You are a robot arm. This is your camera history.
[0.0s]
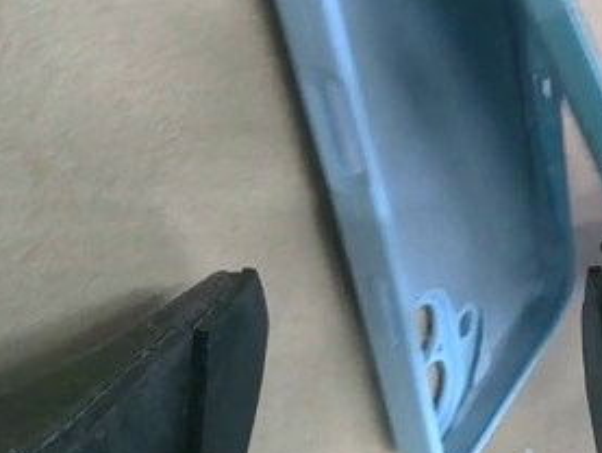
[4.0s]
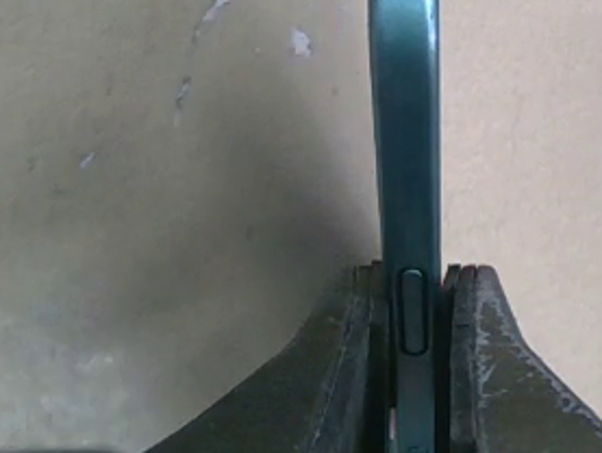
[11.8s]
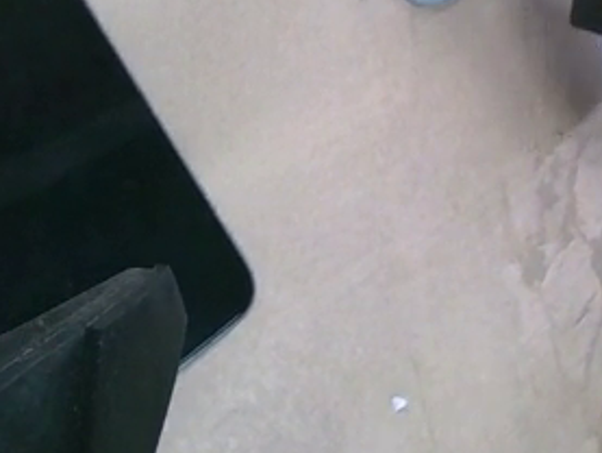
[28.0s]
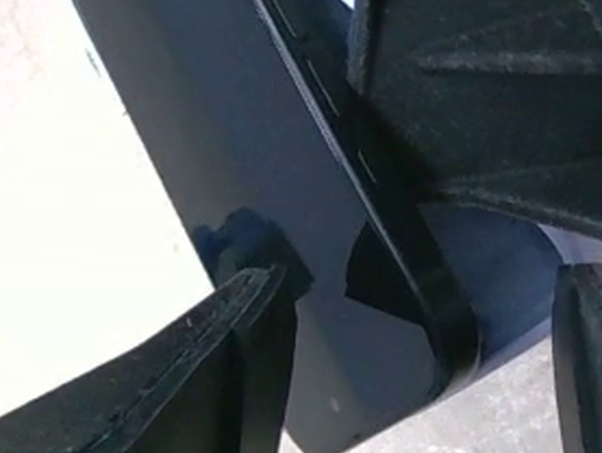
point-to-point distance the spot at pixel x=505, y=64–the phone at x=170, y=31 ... 84 millimetres
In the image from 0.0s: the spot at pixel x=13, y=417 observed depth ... 94 millimetres
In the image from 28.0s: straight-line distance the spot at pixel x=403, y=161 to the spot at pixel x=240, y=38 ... 35 millimetres
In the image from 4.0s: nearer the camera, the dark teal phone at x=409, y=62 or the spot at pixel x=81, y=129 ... The dark teal phone at x=409, y=62
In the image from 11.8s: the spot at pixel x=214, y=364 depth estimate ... 287 millimetres
